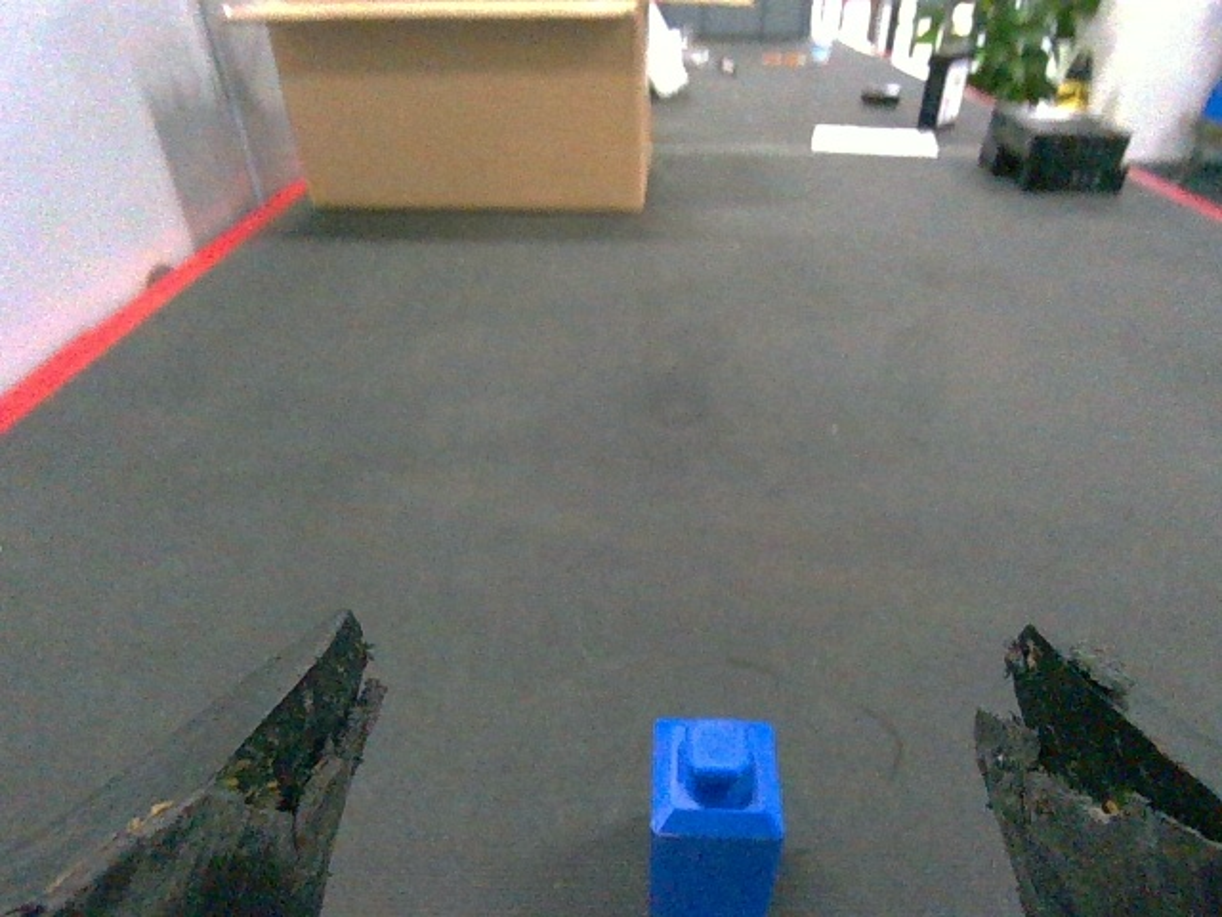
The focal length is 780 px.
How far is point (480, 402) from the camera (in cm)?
64.0
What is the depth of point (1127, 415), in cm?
61.8
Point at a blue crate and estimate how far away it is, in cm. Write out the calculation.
Location: (718, 822)
Edges: (652, 818), (781, 818)
Size in pixels = 781 - 652 = 129 px
Actual size: about 4.4 cm
Depth = focal length * actual size / size in pixels = 780 * 4.4 / 129 = 26.6 cm
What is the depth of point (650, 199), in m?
1.098
